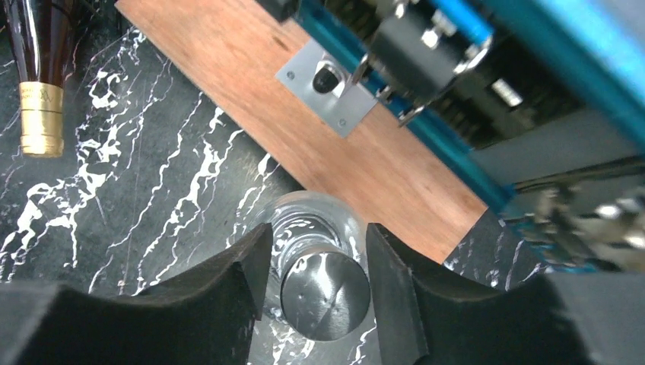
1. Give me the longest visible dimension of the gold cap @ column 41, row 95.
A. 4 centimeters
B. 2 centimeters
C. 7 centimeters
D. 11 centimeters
C.
